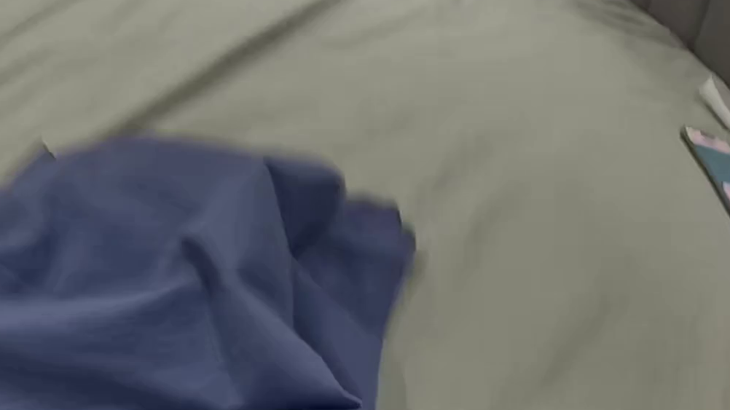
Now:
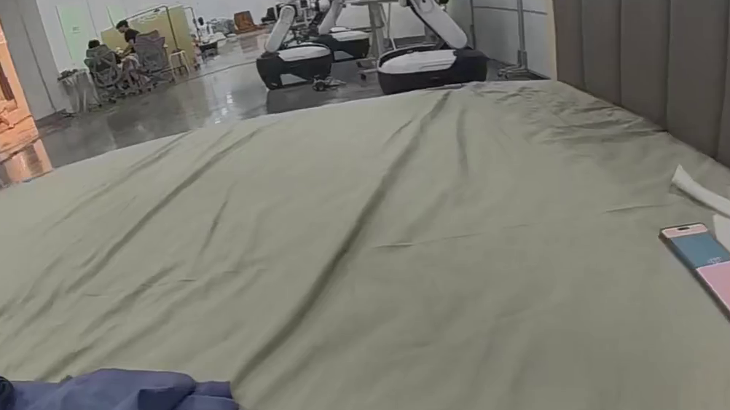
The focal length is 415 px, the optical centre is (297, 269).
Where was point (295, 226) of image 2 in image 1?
[222, 12]
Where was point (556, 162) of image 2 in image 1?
[567, 25]
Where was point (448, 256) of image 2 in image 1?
[410, 65]
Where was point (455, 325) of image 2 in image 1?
[400, 140]
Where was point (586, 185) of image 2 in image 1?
[600, 55]
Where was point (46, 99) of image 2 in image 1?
out of view
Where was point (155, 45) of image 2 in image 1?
out of view
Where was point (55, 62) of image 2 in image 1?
out of view
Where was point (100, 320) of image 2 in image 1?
out of view
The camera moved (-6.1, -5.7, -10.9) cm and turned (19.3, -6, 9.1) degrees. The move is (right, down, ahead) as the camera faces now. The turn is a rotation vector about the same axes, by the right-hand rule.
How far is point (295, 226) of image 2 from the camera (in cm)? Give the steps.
Same point in image 1: (222, 12)
Lens distortion: too large to triangulate
Depth ≈ 54.3 cm
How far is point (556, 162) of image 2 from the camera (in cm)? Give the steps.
Same point in image 1: (567, 25)
Lens distortion: too large to triangulate
Depth ≈ 56.8 cm
